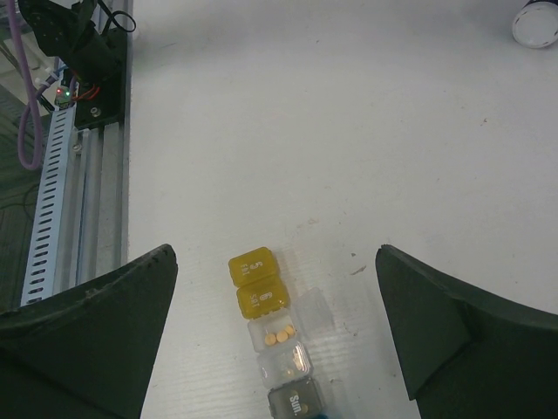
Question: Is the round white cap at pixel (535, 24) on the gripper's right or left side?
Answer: right

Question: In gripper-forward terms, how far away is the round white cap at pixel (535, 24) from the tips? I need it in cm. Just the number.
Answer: 32.4

